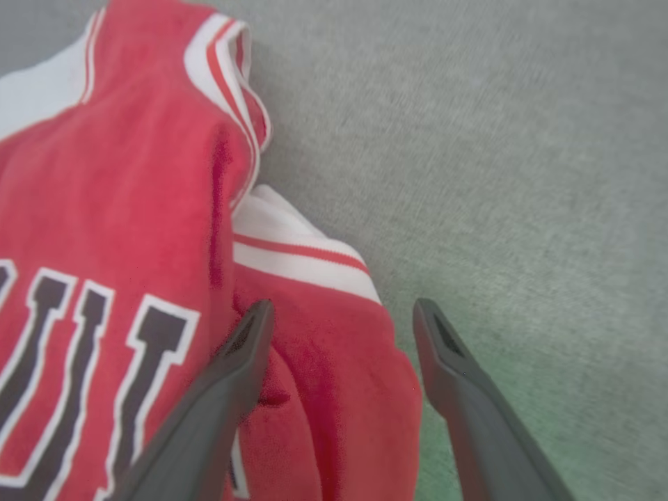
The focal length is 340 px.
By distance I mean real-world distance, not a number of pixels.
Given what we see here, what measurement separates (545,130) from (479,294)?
0.077 meters

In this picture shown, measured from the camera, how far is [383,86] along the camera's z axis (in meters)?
0.157

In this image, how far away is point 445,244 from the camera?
0.440 ft

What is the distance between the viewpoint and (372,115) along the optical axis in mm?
153

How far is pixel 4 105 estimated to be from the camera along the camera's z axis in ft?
0.555

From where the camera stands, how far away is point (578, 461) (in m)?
0.112

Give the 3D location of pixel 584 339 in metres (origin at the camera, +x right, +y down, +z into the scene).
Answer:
(0.089, 0.032, 0.121)

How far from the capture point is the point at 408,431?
0.341 ft

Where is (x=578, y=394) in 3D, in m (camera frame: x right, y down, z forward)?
(0.085, 0.050, 0.117)

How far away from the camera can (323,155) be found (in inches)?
5.92

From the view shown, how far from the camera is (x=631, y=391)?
0.377ft

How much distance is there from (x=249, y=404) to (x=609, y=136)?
0.558ft

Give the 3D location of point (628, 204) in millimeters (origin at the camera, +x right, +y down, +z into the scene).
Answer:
(116, -18, 131)

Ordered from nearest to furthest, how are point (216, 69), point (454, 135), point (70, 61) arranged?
point (216, 69) < point (454, 135) < point (70, 61)

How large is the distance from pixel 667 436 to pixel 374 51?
19.2 centimetres

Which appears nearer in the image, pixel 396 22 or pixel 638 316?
pixel 638 316

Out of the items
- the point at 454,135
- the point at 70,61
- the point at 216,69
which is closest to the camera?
the point at 216,69

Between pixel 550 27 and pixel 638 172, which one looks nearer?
pixel 638 172

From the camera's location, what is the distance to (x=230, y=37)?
12.3cm

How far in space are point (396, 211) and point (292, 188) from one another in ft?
0.148

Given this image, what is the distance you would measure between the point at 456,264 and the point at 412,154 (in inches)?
1.98

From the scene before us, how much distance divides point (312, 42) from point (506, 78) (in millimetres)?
94

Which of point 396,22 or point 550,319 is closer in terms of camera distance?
point 550,319
